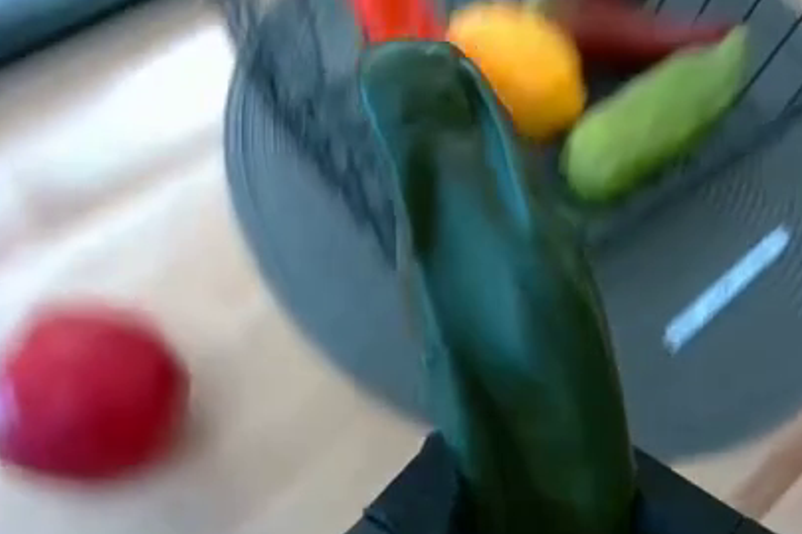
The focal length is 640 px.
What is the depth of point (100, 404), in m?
0.219
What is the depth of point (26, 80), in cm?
32.3
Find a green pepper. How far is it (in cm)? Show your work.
Location: (642, 129)
Endpoints: (637, 78), (686, 153)
Apparent size = sqrt((686 - 637)^2 + (153 - 78)^2) = 90 px
Physical size ≈ 3.6 cm
Distance from the camera = focal length * physical size / apparent size = 640 * 3.6 / 90 = 25.6 cm
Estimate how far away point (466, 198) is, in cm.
8.6
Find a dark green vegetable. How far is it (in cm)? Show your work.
Location: (496, 273)
Endpoints: (429, 385), (613, 357)
Apparent size = sqrt((613 - 429)^2 + (385 - 357)^2) = 186 px
Physical size ≈ 2.6 cm
Distance from the camera = focal length * physical size / apparent size = 640 * 2.6 / 186 = 8.9 cm
